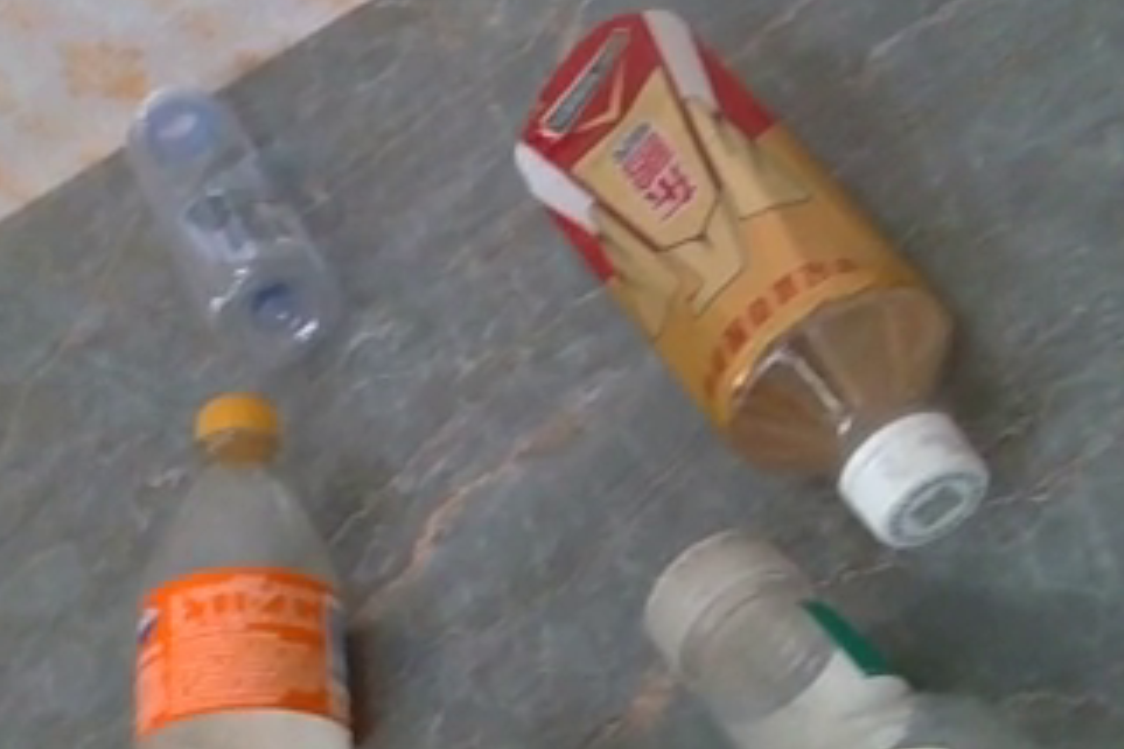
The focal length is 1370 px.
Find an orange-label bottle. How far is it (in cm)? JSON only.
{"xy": [243, 666], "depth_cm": 42.9}
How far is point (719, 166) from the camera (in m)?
0.36
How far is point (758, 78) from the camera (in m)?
0.45
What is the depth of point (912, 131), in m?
0.40
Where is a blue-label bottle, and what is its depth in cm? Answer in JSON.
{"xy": [229, 215], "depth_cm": 55.8}
